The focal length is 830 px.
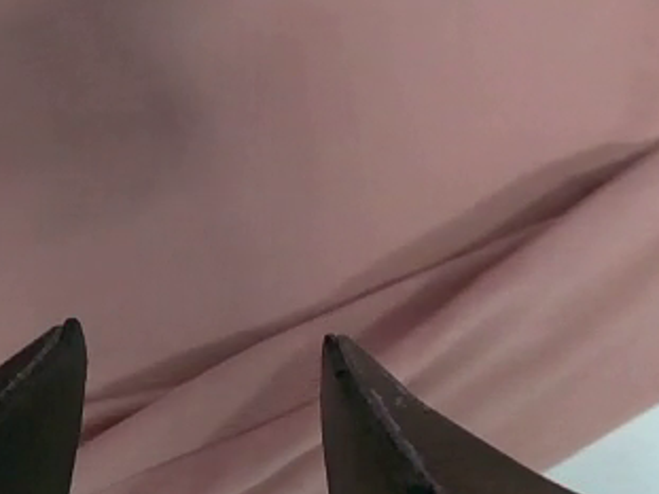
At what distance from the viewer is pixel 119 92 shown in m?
0.199

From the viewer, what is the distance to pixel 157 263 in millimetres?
216

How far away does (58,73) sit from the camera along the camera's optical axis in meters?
0.192

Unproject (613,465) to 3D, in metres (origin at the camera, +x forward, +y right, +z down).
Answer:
(0.308, 0.101, 0.078)

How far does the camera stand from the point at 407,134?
234 mm

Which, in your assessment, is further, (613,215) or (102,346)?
(613,215)

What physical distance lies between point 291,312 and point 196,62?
0.075 m

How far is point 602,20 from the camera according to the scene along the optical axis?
248 millimetres

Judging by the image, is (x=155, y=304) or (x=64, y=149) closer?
(x=64, y=149)

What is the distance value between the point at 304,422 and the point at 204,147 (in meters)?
0.089

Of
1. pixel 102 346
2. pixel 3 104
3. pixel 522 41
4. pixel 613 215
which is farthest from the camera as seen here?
pixel 613 215

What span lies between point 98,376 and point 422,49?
12.4 cm

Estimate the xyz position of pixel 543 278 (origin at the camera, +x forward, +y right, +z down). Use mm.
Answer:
(268, 66, 10)

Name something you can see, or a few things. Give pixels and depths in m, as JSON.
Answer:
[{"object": "shirt", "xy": [198, 56], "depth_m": 0.204}]

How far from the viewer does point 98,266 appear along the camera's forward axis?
0.210 meters

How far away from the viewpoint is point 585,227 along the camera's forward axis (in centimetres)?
26.8

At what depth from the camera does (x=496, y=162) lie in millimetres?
248

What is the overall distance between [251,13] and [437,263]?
0.303 feet
